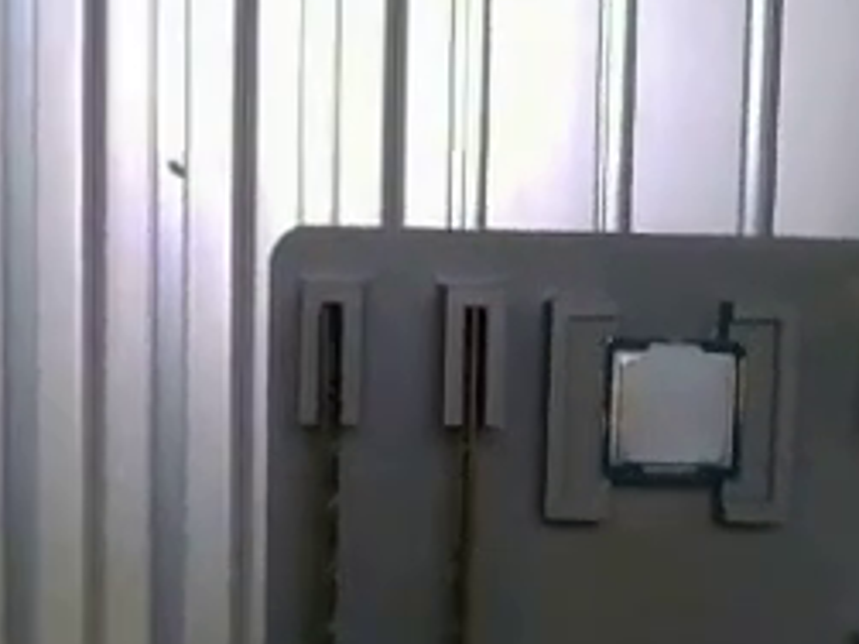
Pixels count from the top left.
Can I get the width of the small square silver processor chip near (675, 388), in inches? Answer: 1.3 in wide.
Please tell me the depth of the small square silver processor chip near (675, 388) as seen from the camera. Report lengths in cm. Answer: 34.9 cm.
